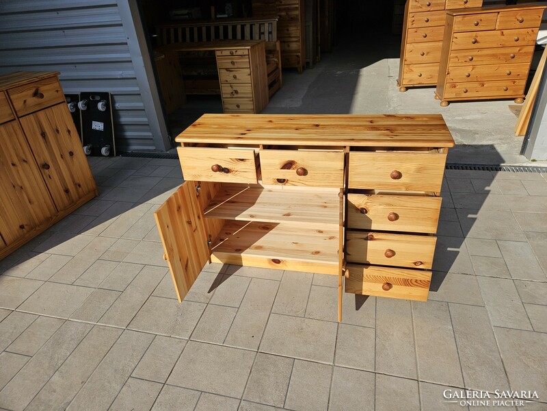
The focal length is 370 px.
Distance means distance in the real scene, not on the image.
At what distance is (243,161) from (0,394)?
1.96 meters

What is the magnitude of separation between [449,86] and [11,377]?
251 inches

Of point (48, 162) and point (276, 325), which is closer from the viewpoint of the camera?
point (276, 325)

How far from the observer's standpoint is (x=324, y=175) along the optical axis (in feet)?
7.24

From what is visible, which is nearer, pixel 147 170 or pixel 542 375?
pixel 542 375

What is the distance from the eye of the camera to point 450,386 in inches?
76.4

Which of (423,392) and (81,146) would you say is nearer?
(423,392)

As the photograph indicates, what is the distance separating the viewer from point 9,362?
2.31 meters

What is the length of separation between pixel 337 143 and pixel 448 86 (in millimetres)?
4685

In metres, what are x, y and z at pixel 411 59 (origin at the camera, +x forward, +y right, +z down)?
(6.46, 2.43, -2.58)

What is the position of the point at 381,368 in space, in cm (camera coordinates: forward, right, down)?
(206, 61, 91)

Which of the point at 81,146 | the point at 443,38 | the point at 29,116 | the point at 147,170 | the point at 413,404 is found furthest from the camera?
the point at 443,38

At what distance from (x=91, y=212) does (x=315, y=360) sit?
2.94m

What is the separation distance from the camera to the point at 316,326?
2350 millimetres

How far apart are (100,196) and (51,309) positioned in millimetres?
1820

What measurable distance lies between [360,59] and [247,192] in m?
8.16

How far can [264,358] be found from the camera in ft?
7.13

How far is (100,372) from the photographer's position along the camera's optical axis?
2188mm

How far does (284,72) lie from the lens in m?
9.02

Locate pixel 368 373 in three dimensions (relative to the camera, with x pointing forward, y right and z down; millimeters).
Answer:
(2039, 527, 935)

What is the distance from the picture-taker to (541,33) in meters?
5.78

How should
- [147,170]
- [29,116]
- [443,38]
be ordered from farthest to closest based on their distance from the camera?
[443,38] → [147,170] → [29,116]

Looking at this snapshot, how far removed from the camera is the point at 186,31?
755cm
